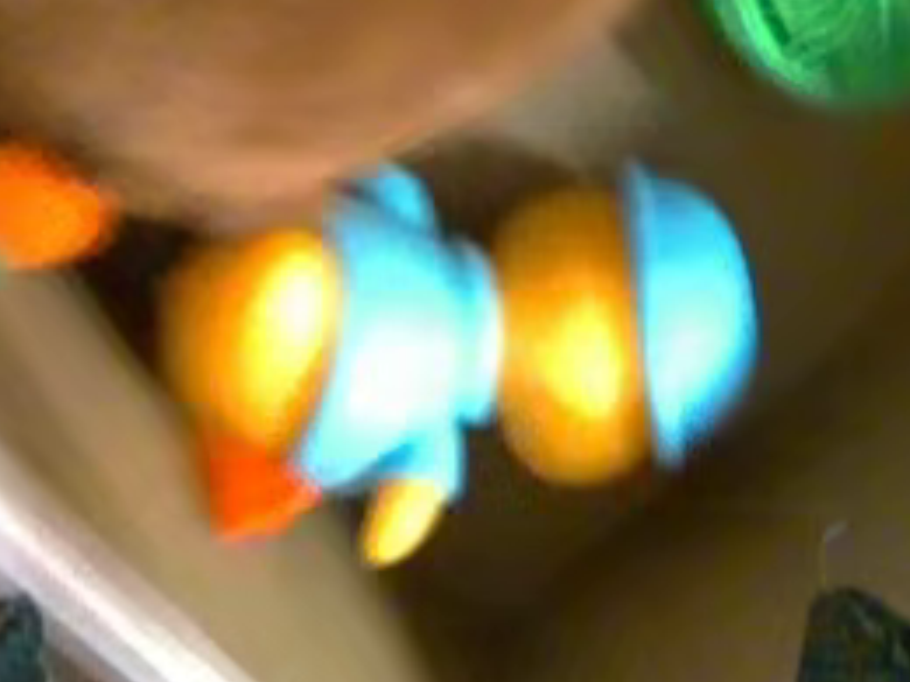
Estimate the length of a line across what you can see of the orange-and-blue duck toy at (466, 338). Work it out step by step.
Actual size ≈ 9.8 cm
Edge pixels: (199, 432), (738, 244)
Size in pixels = √((738 − 199)² + (432 − 244)²) = 571 px
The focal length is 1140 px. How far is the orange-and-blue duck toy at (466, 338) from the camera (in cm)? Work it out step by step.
Distance from the camera = focal length × actual size ÷ size in pixels = 1140 × 9.8 ÷ 571 = 19.6 cm
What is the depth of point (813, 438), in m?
0.230
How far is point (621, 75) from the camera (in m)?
0.229
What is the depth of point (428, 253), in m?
0.198
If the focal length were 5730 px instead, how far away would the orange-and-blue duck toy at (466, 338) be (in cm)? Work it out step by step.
Distance from the camera = focal length × actual size ÷ size in pixels = 5730 × 9.8 ÷ 571 = 98.3 cm
